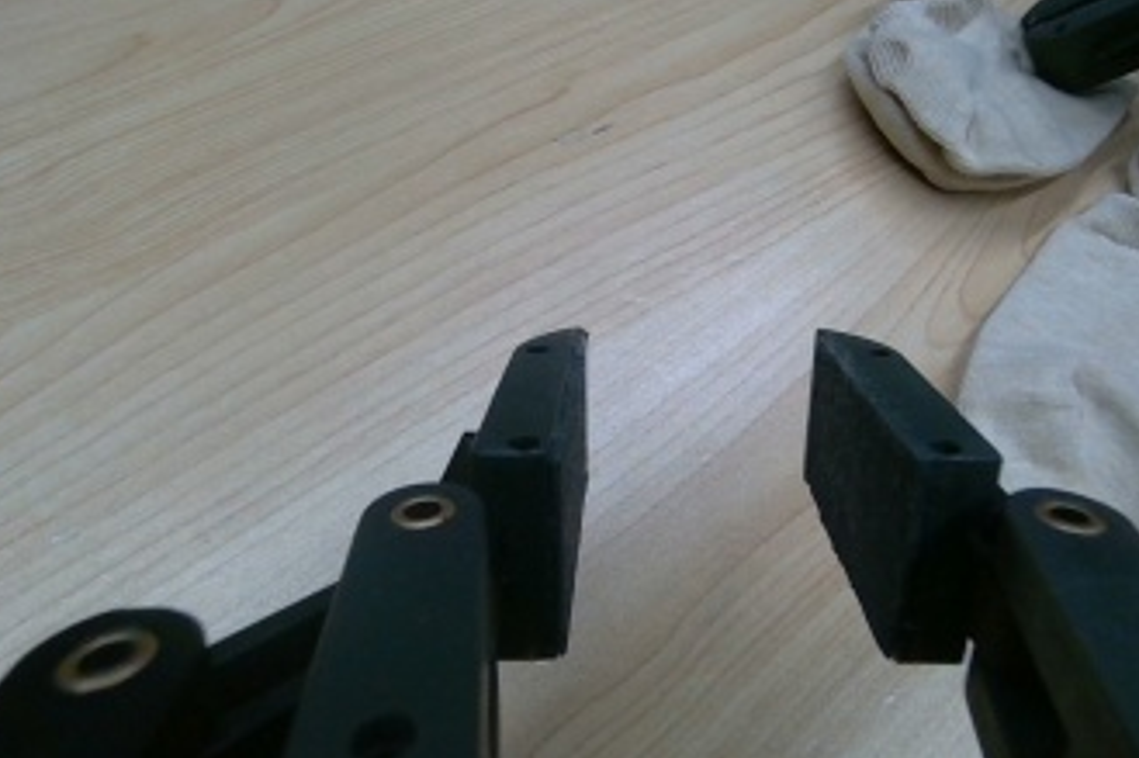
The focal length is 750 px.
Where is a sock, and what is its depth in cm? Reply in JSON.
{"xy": [991, 133], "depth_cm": 20.9}
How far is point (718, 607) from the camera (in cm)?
14.4
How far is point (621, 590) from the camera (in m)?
0.145
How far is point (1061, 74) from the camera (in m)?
0.224
